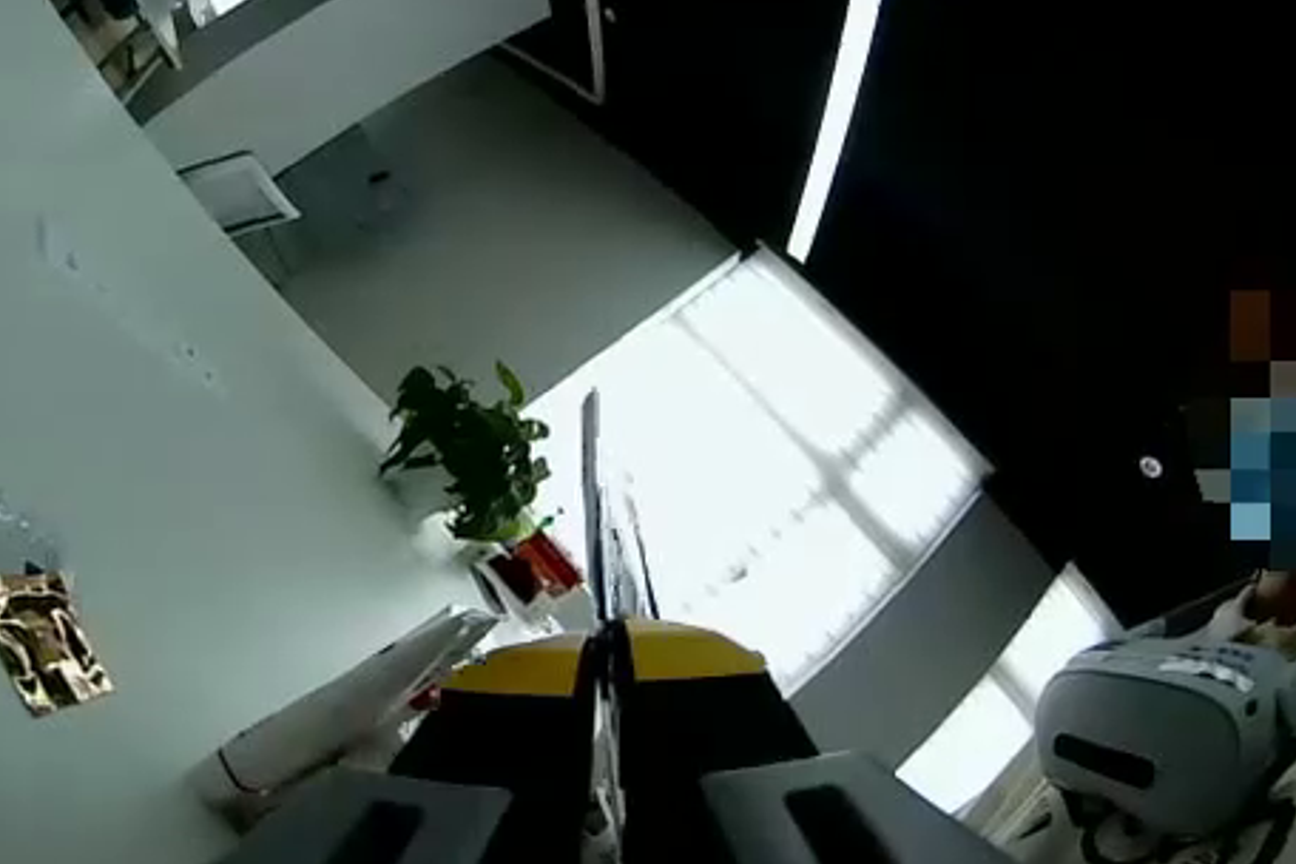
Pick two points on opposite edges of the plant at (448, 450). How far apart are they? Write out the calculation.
Real size: about 27.0 cm
Opposite edges: (390, 450), (530, 450)
Size in pixels = 530 - 390 = 140 px
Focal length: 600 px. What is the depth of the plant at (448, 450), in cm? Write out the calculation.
Distance = focal length * real size / size in pixels = 600 * 27.0 / 140 = 115.7 cm
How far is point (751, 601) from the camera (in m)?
2.349
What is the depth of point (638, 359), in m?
2.915
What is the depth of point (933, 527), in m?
2.397
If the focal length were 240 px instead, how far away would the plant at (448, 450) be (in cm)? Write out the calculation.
Distance = focal length * real size / size in pixels = 240 * 27.0 / 140 = 46.3 cm
